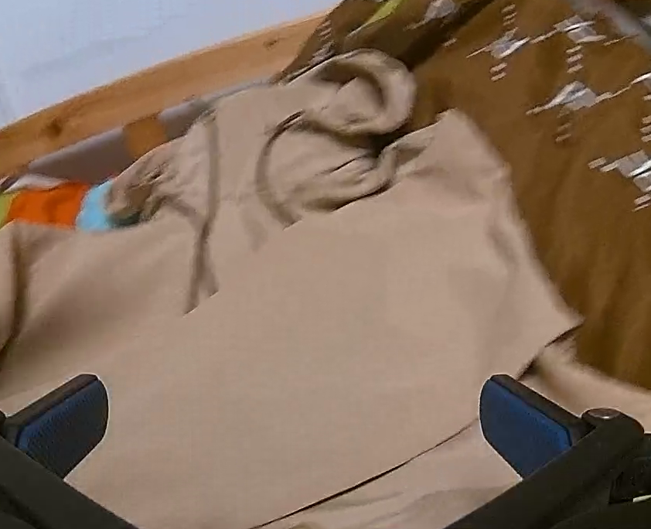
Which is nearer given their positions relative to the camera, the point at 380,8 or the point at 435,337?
the point at 435,337

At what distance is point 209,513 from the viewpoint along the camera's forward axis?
25.5 cm

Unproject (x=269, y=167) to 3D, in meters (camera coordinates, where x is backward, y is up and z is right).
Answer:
(-0.457, 0.078, -0.045)

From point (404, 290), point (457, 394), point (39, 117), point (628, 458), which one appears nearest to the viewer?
point (628, 458)

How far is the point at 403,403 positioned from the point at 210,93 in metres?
0.48

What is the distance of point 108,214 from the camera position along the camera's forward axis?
1.800 ft

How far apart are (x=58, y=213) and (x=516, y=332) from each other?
1.696ft

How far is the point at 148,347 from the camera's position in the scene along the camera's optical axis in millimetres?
392

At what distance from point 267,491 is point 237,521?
2.1 cm

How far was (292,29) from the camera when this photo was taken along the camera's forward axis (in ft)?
2.04

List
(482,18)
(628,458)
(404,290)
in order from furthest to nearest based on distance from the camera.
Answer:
1. (482,18)
2. (404,290)
3. (628,458)

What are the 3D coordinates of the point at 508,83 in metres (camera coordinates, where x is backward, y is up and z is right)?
(-0.434, 0.145, 0.149)

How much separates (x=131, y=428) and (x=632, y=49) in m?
0.45

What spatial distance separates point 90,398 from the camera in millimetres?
116

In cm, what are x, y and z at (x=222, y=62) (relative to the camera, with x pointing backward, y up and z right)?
(-63.0, 23.3, -11.8)

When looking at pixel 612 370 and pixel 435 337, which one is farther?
pixel 435 337

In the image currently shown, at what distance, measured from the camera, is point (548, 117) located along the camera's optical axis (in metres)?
0.39

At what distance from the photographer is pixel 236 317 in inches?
15.24

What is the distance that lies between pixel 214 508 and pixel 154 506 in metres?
0.04

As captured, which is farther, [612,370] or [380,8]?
[380,8]

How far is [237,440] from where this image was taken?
305 mm

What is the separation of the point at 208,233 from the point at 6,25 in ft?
1.60

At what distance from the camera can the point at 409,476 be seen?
0.24m
